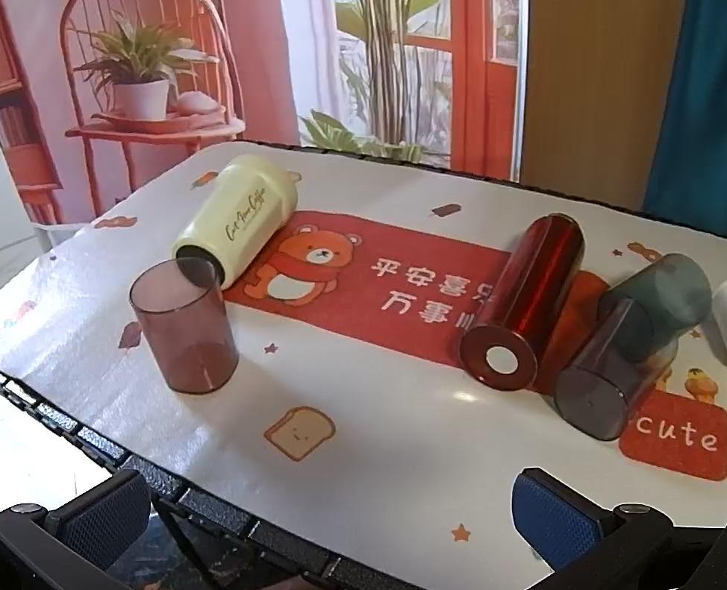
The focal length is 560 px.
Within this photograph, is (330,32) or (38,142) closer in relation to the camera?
(330,32)

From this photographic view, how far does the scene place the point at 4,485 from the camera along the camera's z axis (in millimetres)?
902

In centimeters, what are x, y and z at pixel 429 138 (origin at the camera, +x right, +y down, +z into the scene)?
(11.1, -26.4, 90.5)

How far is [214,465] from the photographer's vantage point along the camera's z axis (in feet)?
1.22

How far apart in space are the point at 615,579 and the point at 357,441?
326mm

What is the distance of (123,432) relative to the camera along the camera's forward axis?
1.301 ft

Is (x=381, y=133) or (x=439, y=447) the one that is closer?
(x=439, y=447)

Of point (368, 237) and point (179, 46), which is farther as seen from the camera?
point (179, 46)

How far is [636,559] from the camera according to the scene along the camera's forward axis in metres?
0.07

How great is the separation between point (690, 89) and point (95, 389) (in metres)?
0.66

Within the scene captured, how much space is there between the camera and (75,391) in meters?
0.43

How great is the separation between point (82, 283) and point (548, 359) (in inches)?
18.98

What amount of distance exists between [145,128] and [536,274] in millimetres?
908

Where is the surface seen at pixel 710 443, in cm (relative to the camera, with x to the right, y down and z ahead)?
(26.4, 10.6, 35.1)

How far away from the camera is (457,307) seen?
49.4cm

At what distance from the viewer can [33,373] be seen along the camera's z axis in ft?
1.48

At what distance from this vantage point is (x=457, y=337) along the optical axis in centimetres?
46.3

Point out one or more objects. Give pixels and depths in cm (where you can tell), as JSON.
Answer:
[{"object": "pale yellow cup", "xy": [238, 219], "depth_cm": 51.3}, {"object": "red cup", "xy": [525, 306], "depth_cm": 40.4}, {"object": "brown see-through cup", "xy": [183, 327]}, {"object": "folding table", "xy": [373, 478], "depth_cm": 35.9}, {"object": "dark grey see-through cup", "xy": [612, 369]}, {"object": "teal cup", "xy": [666, 290], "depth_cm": 41.2}]
